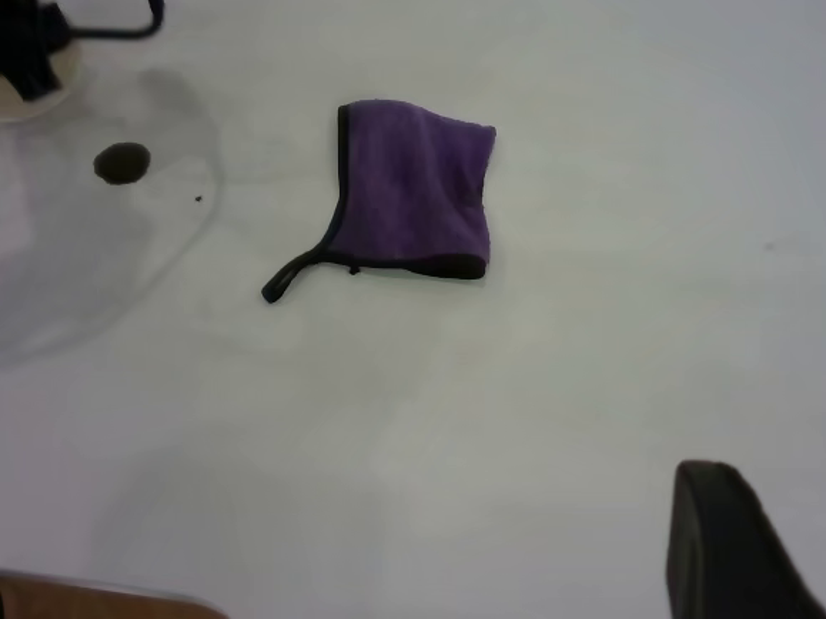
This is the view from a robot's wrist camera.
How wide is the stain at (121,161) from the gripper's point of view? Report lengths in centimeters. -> approx. 3.6 cm
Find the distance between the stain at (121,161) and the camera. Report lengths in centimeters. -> approx. 58.7 cm
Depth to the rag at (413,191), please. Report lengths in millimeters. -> approx. 569 mm
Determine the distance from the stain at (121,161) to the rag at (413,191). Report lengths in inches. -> approx. 7.8 in
